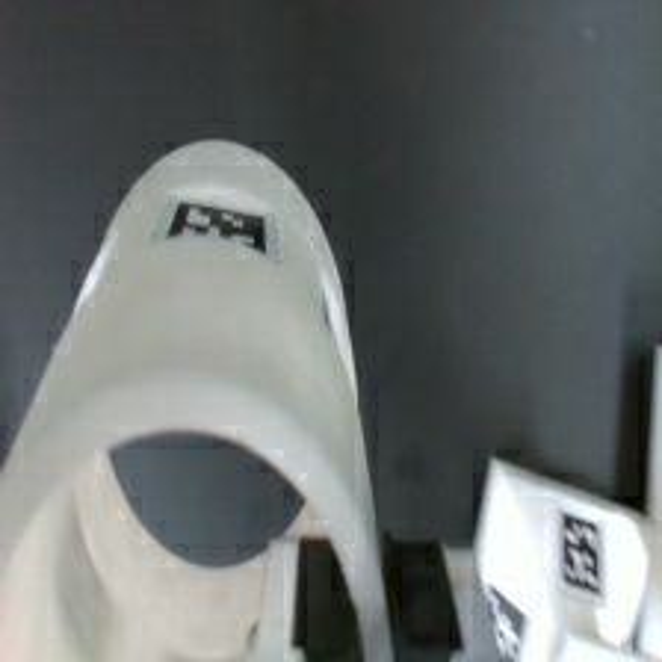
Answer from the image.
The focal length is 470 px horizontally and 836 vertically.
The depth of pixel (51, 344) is 8.9 inches.
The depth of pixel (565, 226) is 8.9 inches.
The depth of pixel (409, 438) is 9.4 inches.
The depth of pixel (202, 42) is 8.3 inches.
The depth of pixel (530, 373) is 9.3 inches.
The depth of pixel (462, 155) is 8.7 inches.
